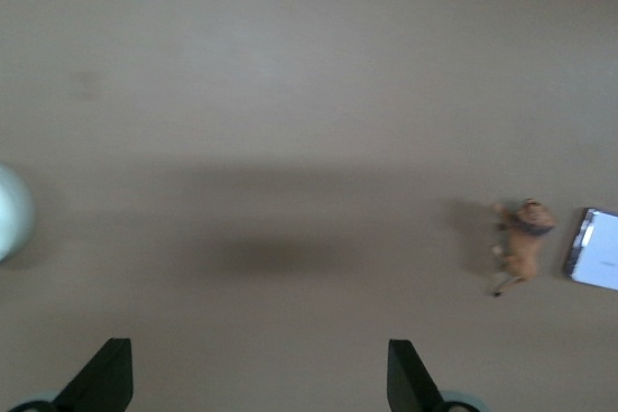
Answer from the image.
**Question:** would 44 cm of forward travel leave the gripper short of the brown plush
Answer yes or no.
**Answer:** no

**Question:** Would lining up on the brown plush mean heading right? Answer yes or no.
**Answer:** yes

